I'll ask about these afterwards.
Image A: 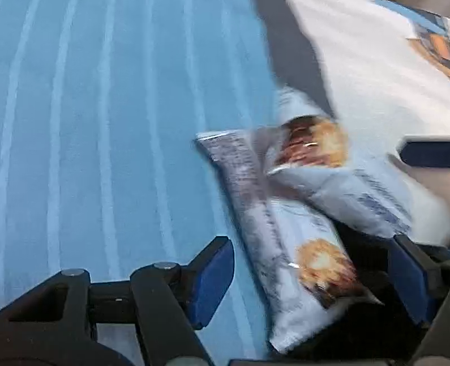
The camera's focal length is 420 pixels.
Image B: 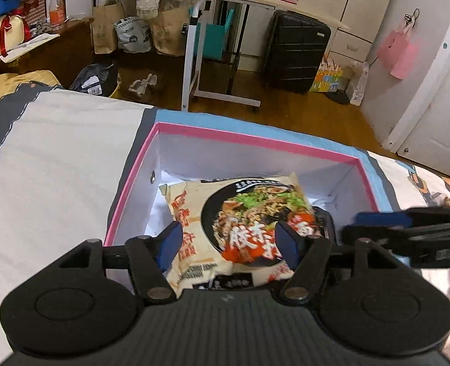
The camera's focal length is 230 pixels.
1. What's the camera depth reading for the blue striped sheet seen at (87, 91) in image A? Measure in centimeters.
19.5 cm
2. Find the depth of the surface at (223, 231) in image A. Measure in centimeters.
17.8 cm
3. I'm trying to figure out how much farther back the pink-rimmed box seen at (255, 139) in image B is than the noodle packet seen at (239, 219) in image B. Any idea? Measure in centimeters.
5.9 cm
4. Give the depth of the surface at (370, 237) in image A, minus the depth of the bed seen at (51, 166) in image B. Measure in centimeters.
-16.0 cm
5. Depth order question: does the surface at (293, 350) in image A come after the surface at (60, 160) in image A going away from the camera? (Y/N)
N
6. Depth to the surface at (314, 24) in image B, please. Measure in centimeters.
105.8 cm
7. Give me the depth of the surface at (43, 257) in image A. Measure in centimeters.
15.3 cm
